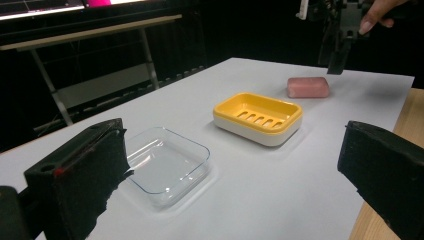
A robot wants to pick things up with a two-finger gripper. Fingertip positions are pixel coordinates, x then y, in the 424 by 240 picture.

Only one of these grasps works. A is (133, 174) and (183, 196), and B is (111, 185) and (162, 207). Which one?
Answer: A

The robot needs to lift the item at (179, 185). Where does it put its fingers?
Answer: [[170, 174], [183, 212]]

